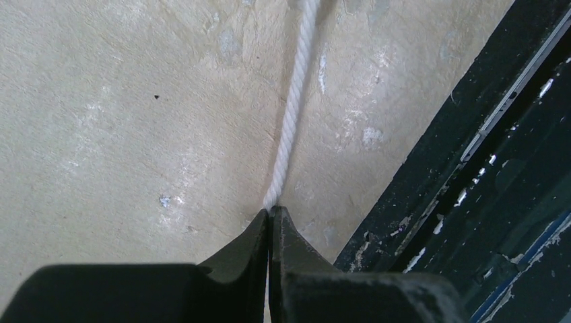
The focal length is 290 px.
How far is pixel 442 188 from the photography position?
160mm

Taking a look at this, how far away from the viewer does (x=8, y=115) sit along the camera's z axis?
0.126 meters

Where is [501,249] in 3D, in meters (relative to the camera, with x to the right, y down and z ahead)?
(0.125, 0.050, 0.169)

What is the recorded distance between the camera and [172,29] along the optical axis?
124mm

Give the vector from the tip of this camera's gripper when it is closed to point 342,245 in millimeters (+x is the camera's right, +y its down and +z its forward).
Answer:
(37, 22, 14)

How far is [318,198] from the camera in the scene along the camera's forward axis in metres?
0.153

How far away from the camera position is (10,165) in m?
0.132

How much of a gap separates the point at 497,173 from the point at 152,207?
184 mm

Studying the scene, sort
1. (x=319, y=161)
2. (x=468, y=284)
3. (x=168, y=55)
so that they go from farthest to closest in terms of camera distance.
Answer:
(x=468, y=284)
(x=319, y=161)
(x=168, y=55)

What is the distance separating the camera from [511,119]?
0.498ft

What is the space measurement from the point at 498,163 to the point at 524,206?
0.106ft

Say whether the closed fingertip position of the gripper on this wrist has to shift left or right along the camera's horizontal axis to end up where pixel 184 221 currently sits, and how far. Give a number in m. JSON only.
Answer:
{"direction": "left", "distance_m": 0.046}

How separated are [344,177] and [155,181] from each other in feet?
0.311

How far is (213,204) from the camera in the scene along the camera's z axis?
148 mm

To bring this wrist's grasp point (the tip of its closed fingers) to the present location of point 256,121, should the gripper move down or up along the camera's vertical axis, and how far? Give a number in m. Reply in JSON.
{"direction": "up", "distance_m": 0.045}

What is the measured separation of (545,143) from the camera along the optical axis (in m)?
0.153

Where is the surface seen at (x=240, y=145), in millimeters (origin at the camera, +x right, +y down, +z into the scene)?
(-24, -9, 141)

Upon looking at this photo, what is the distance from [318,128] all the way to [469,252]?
0.117 meters

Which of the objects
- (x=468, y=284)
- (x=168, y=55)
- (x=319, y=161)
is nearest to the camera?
(x=168, y=55)

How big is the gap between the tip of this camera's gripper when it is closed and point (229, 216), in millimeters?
24

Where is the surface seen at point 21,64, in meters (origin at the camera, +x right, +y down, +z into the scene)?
(-0.114, -0.042, 0.121)

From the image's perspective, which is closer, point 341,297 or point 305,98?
point 341,297

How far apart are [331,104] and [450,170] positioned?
3.04 inches

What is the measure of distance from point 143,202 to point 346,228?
0.107 meters

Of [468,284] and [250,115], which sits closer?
[250,115]

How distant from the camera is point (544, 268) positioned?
0.171m

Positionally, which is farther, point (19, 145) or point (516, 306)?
point (516, 306)
